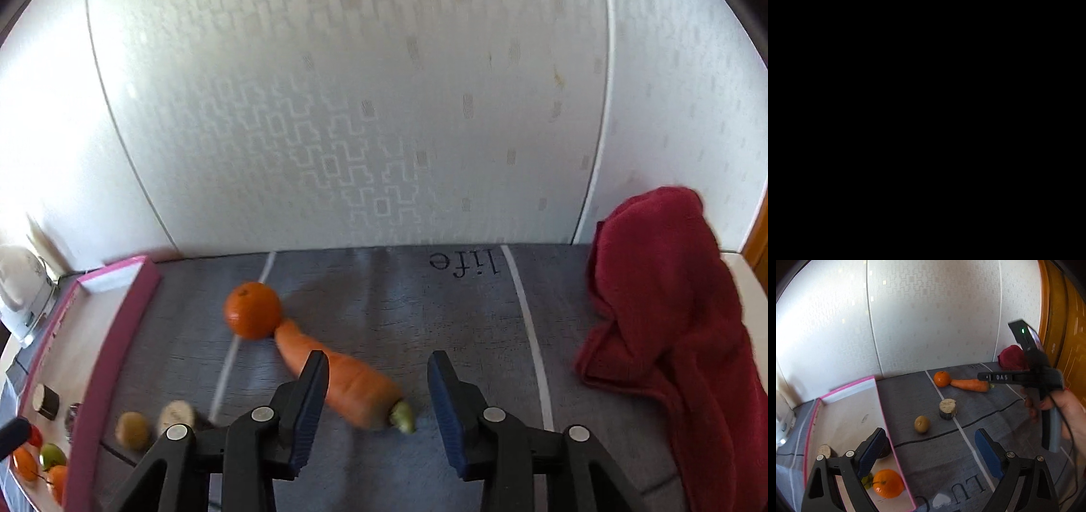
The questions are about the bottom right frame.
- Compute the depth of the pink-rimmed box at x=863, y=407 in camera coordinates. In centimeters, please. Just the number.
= 23.7
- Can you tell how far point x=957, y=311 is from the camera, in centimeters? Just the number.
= 25.4
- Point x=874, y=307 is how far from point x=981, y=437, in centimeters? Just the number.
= 31.0
